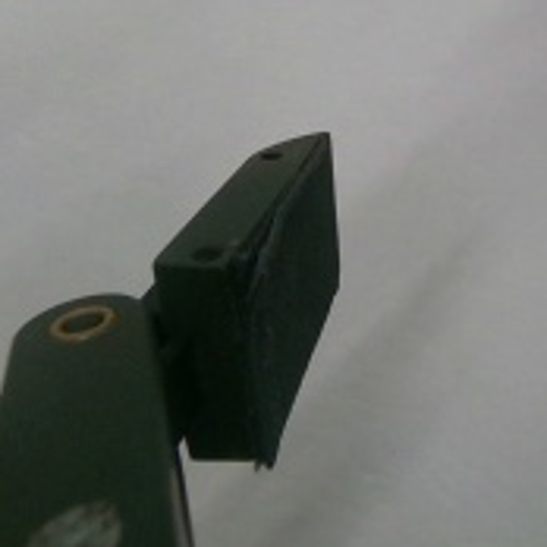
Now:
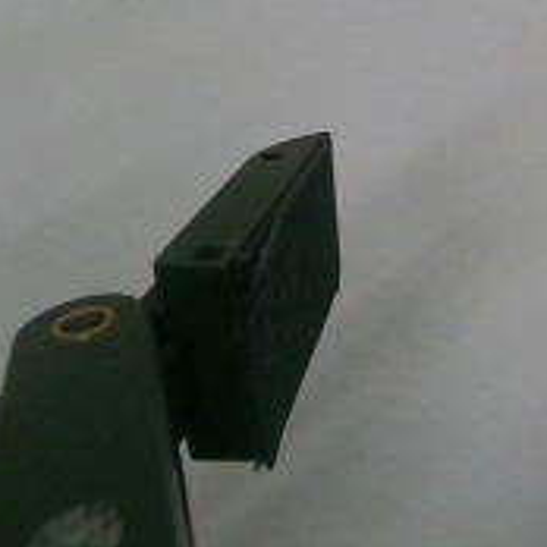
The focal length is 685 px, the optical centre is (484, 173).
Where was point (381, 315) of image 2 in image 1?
hidden
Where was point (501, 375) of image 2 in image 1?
[385, 453]
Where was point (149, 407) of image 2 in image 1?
on the gripper
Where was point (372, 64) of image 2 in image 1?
[238, 141]
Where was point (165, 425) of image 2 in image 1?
on the gripper
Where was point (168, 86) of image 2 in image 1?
[16, 189]
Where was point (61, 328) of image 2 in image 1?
on the gripper
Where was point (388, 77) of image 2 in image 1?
hidden
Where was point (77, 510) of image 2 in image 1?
on the gripper
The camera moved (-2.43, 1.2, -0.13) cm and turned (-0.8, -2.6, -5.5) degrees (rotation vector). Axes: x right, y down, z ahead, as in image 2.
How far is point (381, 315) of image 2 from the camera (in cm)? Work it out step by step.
Same point in image 1: hidden, so can't triangulate
Depth ≈ 15.0 cm
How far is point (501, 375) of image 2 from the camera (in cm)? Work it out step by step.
Same point in image 1: (385, 453)
Lens distortion: small
Without the rotation = (385, 453) rotated by (0.8, 2.6, 5.5) degrees = (391, 431)
Parallax in x = 391 - 501 = -110 px
Pixels from centre = 391 - 484 = -93 px
Depth = (focal length · move right - pixels from centre · move ahead) / parallax = (685 · (-2.43) - (-93) · (-0.13)) / (-110) = (-1664.55 - 12.09) / (-110) = -1676.64 / (-110) = 15.2 cm
